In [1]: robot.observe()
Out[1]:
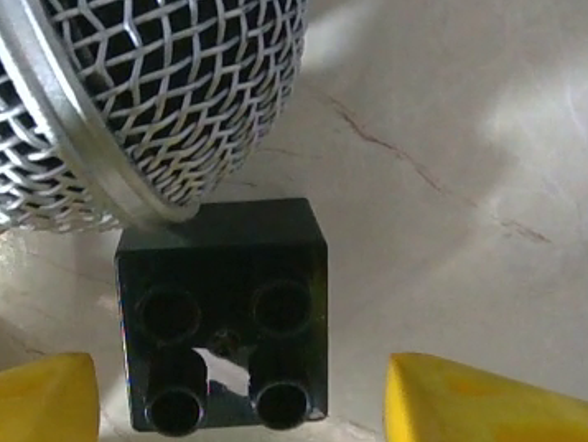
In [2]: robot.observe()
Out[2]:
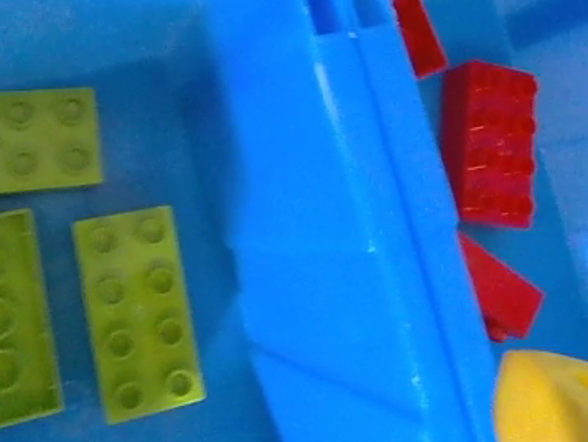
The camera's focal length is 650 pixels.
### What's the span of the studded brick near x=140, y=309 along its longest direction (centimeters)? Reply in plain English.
It's 6.3 centimeters long.

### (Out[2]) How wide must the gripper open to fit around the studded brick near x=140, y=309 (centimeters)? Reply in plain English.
Probably around 3.2 centimeters.

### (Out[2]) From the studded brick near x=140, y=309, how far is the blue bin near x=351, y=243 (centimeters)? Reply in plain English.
8.9 centimeters or so.

